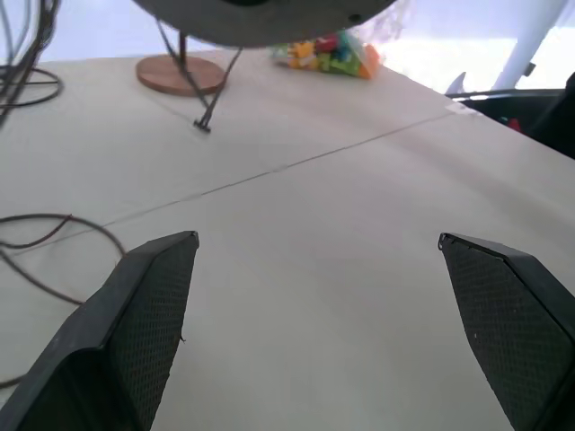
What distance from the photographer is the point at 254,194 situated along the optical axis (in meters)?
0.365

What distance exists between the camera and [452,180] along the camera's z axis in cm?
47.7

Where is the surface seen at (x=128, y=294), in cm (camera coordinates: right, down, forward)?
(-2.9, 1.4, 6.4)

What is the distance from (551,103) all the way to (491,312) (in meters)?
0.922

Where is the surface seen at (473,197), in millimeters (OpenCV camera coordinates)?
(241, -26, 454)

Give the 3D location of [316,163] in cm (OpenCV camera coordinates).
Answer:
(3.6, -6.5, 43.6)

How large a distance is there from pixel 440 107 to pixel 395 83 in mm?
110

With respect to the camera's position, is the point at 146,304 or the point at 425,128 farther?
the point at 425,128

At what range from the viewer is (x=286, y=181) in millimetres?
393

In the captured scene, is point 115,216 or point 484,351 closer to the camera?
point 484,351

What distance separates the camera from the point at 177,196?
0.341 meters

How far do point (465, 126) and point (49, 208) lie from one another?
66.2cm

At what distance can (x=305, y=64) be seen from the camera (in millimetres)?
700

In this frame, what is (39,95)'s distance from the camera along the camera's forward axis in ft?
1.476

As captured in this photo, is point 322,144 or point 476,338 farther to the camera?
point 322,144

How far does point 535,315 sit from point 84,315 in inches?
3.19

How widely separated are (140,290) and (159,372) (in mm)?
20

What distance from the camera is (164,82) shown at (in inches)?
20.80

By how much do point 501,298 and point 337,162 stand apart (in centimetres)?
38.7

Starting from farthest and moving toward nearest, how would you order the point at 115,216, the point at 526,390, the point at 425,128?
the point at 425,128
the point at 115,216
the point at 526,390

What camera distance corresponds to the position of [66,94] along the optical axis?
46.3 centimetres

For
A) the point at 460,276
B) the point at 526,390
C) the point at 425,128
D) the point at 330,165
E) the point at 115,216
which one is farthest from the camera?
the point at 425,128

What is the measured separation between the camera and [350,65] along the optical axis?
71.3 centimetres
